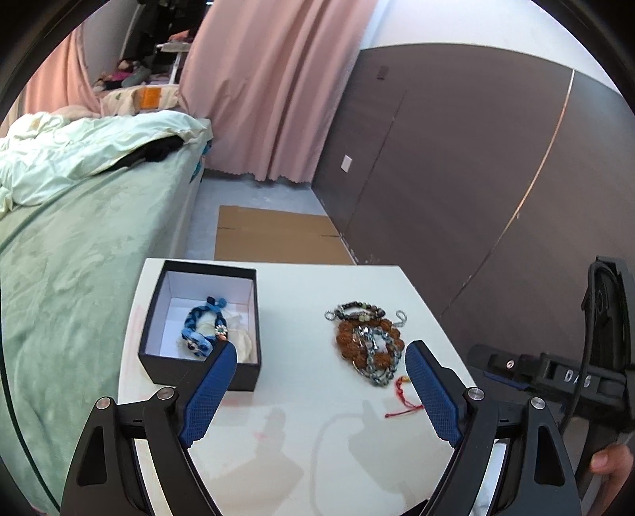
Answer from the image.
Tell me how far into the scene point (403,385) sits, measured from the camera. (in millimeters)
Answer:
273 millimeters.
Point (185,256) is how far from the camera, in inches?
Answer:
36.5 inches.
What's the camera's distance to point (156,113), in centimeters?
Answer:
56.4 centimeters.
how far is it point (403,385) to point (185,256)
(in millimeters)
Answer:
968 millimeters.
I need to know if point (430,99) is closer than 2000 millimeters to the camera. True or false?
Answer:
True.
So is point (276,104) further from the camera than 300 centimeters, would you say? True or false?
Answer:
False.
